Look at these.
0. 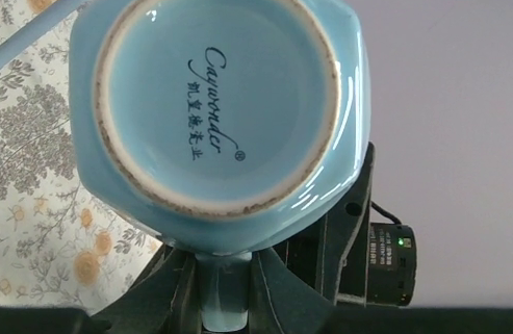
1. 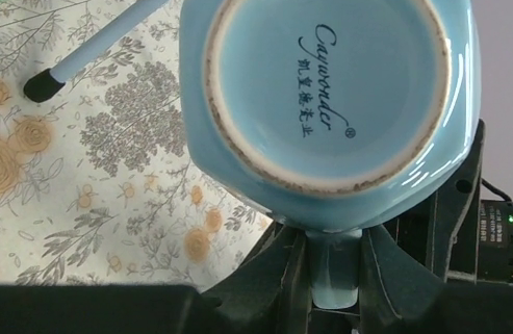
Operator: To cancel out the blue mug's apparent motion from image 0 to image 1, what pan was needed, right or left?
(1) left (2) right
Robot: (2) right
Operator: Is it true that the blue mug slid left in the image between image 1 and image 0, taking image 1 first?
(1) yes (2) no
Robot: (1) yes
